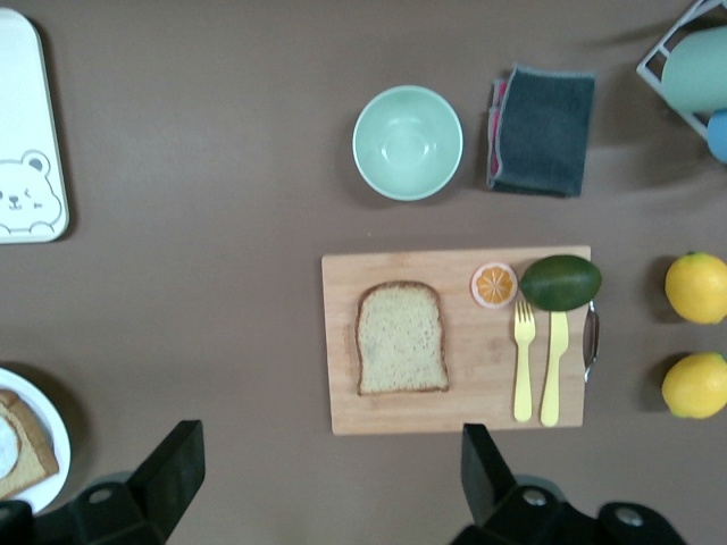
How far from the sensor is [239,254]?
0.558 m

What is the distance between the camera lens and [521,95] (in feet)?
1.646

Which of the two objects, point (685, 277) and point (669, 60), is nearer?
point (669, 60)

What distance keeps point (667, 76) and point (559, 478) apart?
508 millimetres

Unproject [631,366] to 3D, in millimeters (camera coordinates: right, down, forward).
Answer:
(345, 120, 569)

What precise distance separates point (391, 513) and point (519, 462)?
0.191 m

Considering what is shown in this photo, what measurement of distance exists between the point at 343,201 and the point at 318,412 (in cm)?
28.2

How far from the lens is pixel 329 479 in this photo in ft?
1.985

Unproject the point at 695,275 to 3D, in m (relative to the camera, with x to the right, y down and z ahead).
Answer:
(0.379, 0.001, 0.501)

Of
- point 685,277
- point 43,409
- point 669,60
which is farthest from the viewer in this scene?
point 43,409

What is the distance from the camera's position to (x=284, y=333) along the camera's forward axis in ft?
1.879

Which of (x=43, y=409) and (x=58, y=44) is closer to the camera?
(x=58, y=44)

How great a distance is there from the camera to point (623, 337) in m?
0.563

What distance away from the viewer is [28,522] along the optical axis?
10.2cm

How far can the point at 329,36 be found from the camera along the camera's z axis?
0.513 meters

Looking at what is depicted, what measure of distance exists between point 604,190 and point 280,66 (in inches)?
16.54

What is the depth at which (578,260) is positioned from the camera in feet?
1.599

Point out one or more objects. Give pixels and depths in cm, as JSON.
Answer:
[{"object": "board", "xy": [341, 397], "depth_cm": 57.5}]
